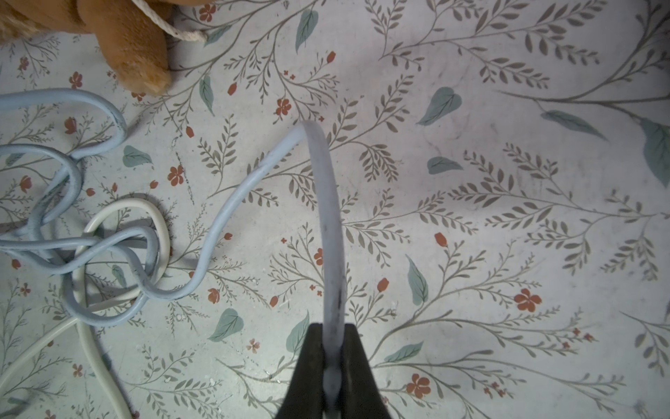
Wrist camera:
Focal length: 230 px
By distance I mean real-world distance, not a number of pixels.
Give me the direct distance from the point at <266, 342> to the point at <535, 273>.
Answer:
The point at <266, 342> and the point at <535, 273> sit about 19.8 cm from each other.
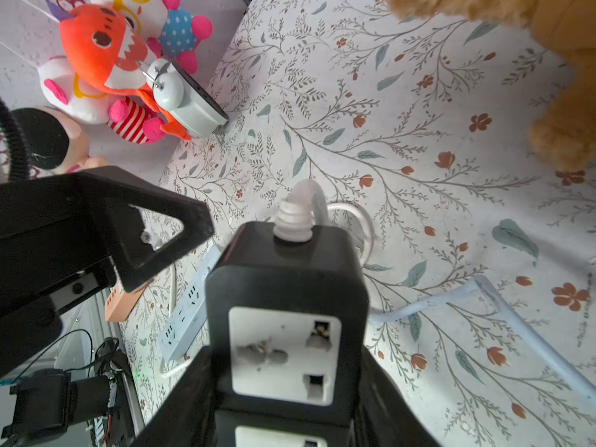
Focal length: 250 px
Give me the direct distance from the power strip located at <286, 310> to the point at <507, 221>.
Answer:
The power strip located at <286, 310> and the point at <507, 221> sit about 22.2 cm from each other.
